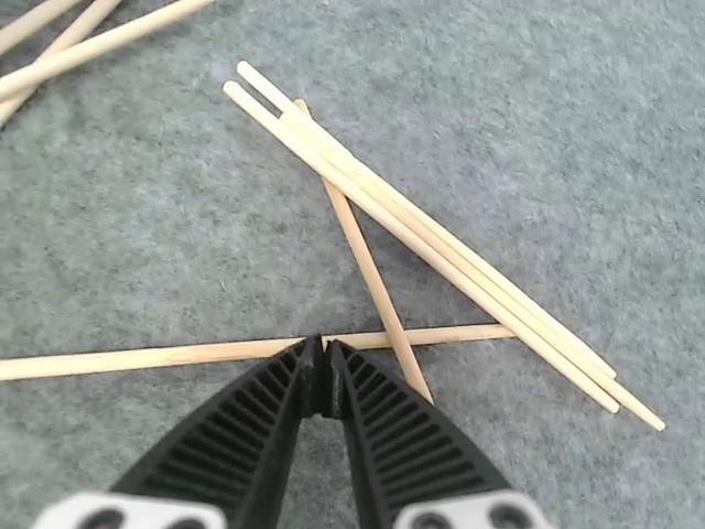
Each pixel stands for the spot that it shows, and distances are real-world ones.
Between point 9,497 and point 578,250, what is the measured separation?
226mm

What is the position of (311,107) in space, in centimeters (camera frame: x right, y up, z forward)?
(-2.2, 6.5, 20.7)

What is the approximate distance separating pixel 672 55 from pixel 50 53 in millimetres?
341

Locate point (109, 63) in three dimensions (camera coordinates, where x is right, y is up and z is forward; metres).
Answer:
(-0.094, 0.075, 0.185)

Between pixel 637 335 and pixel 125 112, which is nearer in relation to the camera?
pixel 125 112

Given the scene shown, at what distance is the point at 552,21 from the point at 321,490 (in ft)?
0.892

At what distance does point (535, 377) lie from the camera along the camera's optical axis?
197 millimetres

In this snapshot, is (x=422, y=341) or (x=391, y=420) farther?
(x=422, y=341)

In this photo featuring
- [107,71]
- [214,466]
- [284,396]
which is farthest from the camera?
[107,71]

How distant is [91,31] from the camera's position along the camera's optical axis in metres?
0.187

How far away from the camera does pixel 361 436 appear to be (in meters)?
0.097

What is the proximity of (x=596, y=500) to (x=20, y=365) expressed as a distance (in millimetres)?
200

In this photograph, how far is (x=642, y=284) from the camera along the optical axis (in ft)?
0.763

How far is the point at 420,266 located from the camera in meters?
0.197

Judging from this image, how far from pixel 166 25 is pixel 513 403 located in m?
0.201

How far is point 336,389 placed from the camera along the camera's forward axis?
120 mm

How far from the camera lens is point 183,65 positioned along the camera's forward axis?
0.194 metres

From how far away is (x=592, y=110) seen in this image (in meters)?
0.267

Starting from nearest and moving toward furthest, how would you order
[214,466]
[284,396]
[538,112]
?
[214,466], [284,396], [538,112]

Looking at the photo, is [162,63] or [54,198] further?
[162,63]

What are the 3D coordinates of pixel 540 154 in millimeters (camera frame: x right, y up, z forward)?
(86, 53, 242)

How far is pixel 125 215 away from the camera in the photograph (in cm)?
16.8

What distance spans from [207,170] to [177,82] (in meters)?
0.039
